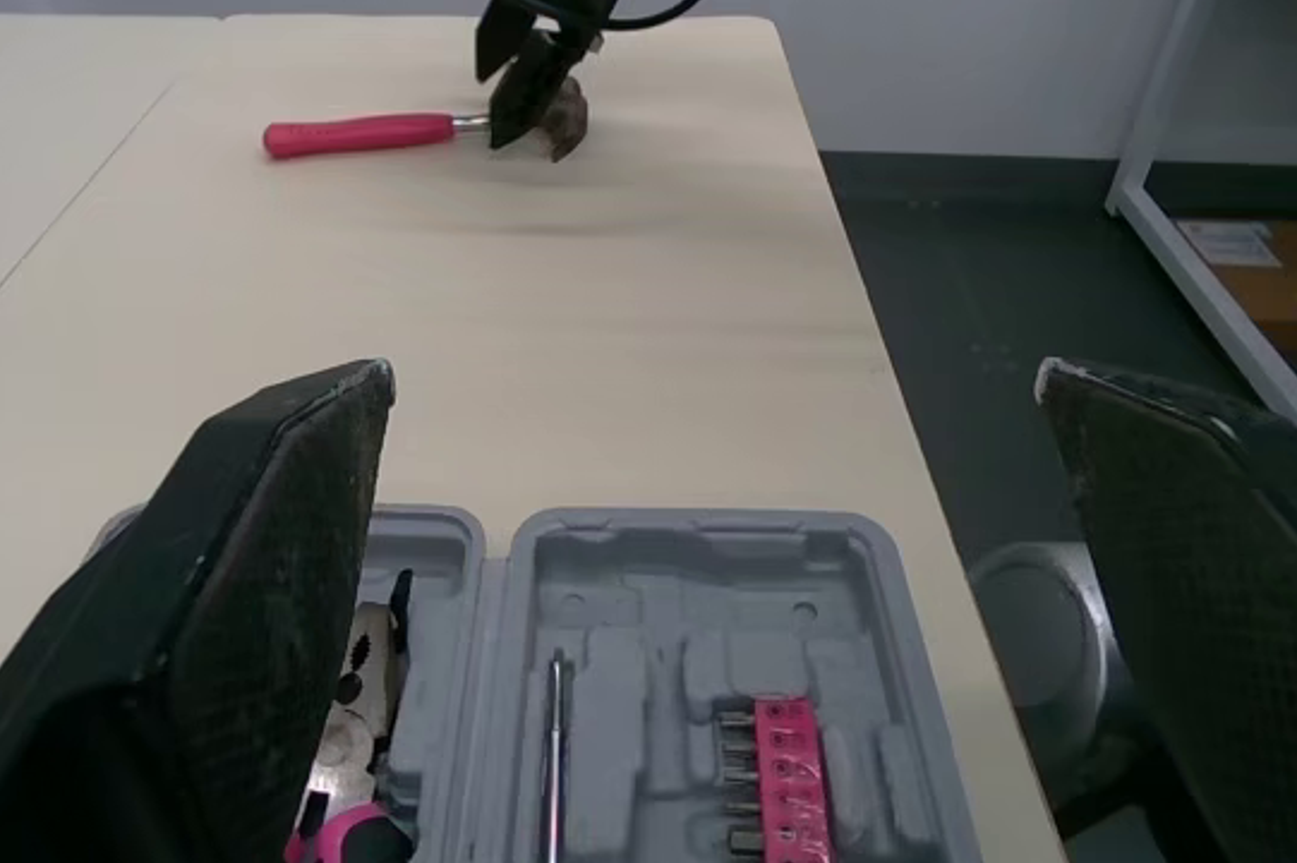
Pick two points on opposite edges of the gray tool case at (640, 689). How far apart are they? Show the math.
Physical span ≈ 14.0 cm
Edge pixels: (406, 689), (933, 689)
Span in pixels = 933 − 406 = 527 px
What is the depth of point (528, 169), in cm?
50.3
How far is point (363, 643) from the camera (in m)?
0.26
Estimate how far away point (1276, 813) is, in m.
0.07
